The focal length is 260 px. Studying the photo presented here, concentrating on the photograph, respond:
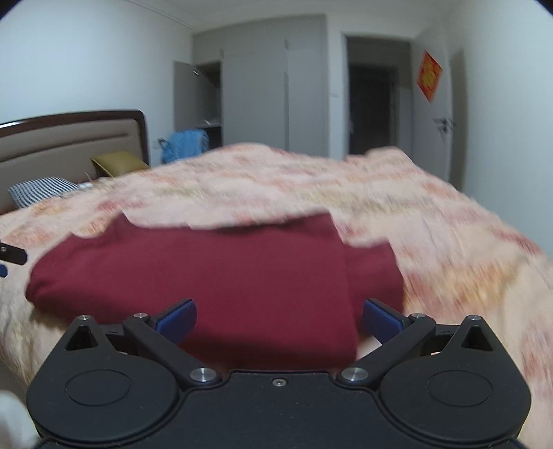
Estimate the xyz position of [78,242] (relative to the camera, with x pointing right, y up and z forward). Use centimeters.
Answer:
(-33.0, -0.7, 32.9)

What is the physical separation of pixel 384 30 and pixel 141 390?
3426 mm

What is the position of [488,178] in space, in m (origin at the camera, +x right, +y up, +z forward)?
(1.794, 0.510, 1.653)

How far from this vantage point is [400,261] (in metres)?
0.327

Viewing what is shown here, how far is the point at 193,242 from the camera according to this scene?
1.234ft

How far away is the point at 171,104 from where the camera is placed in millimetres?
2632

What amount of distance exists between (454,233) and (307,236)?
28.4 centimetres

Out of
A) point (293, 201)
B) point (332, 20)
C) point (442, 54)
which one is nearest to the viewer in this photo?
point (293, 201)

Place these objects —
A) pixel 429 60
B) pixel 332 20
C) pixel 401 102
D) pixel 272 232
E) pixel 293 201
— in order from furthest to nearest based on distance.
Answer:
pixel 401 102 > pixel 332 20 > pixel 429 60 > pixel 293 201 > pixel 272 232

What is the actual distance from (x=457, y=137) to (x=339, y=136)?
1.367 m

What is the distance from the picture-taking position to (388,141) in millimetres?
3957

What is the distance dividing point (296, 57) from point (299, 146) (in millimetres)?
1119

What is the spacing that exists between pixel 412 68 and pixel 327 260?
3115mm

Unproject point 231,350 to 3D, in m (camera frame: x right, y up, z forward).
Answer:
(-0.037, -0.084, 0.179)

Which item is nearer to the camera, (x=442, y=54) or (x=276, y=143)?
(x=442, y=54)

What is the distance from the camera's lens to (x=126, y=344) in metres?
0.077

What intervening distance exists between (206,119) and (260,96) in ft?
3.265

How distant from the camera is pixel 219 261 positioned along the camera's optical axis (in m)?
0.319

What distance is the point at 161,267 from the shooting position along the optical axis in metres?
0.306

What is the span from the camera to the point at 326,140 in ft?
9.201

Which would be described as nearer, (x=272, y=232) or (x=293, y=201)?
(x=272, y=232)

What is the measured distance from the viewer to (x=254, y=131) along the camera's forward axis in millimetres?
2942

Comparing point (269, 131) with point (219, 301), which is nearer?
point (219, 301)
